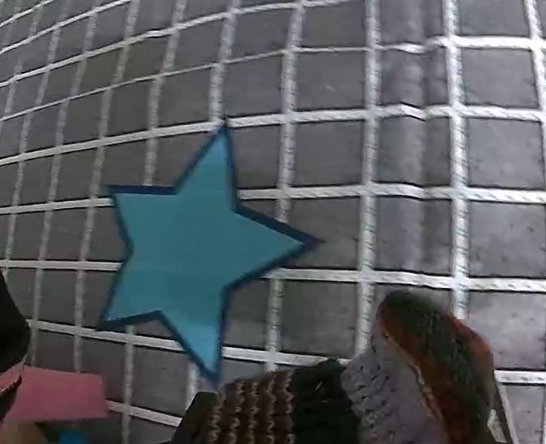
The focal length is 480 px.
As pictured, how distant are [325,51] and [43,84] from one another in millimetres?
225

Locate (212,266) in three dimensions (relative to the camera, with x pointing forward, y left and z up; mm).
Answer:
(239, 31, -22)

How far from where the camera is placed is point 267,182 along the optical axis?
23.7 cm

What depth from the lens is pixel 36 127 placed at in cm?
32.2

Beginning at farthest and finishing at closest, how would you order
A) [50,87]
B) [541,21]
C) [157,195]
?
1. [50,87]
2. [157,195]
3. [541,21]

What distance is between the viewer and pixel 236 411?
0.104m

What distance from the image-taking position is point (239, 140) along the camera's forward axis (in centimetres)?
24.9

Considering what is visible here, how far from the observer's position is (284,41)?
0.830ft

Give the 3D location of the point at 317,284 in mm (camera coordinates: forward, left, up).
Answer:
(215, -20, -28)

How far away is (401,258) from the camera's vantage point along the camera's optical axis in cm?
20.3

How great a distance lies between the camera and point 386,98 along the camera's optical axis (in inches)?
8.73

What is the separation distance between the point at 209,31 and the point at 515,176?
0.194 metres

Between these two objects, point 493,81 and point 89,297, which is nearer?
point 493,81

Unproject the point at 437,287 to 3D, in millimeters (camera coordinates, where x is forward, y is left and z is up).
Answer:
(194, -70, -27)

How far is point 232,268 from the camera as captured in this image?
0.234m

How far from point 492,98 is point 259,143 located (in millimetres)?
117

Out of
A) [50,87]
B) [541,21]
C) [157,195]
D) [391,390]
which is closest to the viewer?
[391,390]

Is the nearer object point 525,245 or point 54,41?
point 525,245

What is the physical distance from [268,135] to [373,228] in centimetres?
7.4

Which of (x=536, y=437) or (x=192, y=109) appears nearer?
(x=536, y=437)

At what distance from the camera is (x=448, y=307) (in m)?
0.191

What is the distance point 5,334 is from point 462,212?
0.196m

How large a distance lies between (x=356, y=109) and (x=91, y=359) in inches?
7.87
